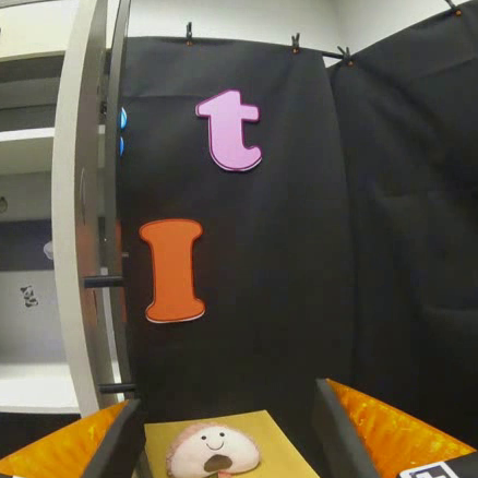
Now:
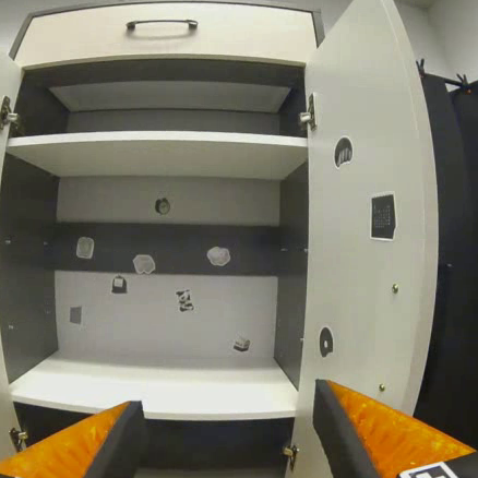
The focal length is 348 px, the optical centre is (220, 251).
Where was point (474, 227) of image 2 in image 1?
[352, 203]
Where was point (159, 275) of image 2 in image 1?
[3, 273]
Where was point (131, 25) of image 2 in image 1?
out of view
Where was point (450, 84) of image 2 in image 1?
[329, 57]
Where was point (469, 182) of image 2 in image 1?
[346, 157]
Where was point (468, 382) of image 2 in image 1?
[364, 364]
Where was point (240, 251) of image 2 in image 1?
hidden
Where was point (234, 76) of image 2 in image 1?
[36, 72]
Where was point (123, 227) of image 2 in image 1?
out of view
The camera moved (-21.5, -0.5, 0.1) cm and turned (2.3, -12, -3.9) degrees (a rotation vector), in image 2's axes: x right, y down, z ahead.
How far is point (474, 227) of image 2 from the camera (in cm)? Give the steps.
Match in image 1: (352, 203)
Lens distortion: too large to triangulate
Depth: about 98.5 cm
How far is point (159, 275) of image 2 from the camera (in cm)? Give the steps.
Match in image 1: (3, 273)
Lens distortion: too large to triangulate
Depth: about 78.2 cm
